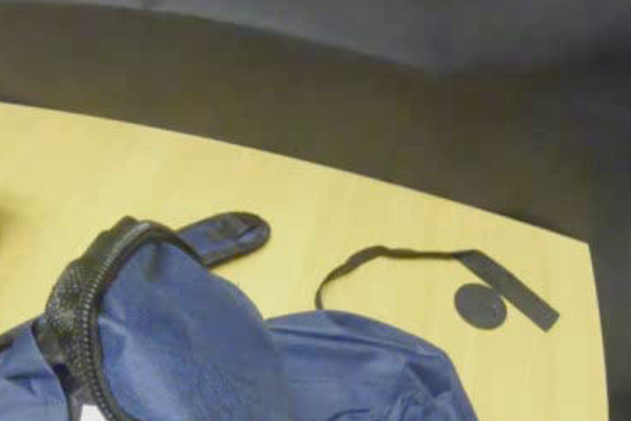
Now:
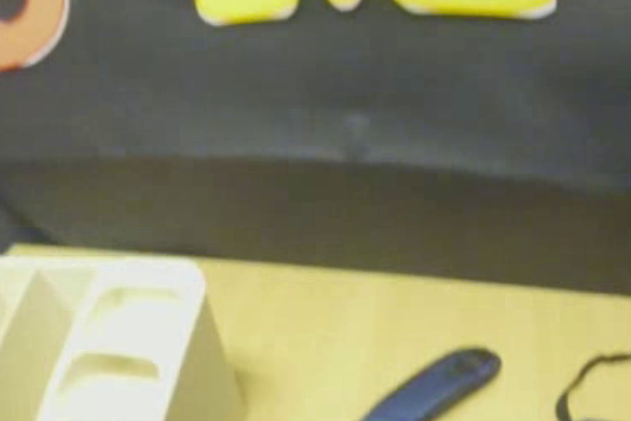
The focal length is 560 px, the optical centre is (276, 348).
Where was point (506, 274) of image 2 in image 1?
[301, 150]
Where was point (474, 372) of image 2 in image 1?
[236, 238]
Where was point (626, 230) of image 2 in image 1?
[435, 120]
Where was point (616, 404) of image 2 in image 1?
[387, 301]
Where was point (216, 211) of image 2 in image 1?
[24, 59]
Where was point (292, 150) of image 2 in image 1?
[98, 0]
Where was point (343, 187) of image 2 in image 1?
[142, 41]
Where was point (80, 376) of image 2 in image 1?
out of view
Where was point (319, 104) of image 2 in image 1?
out of view
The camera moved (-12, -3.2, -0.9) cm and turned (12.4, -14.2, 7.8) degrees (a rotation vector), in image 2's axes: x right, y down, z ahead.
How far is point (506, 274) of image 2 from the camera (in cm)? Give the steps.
Same point in image 1: (301, 150)
Lens distortion: too large to triangulate
Depth by eye: about 62.6 cm
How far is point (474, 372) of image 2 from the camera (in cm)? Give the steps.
Same point in image 1: (236, 238)
Lens distortion: too large to triangulate
Depth by eye: about 53.7 cm
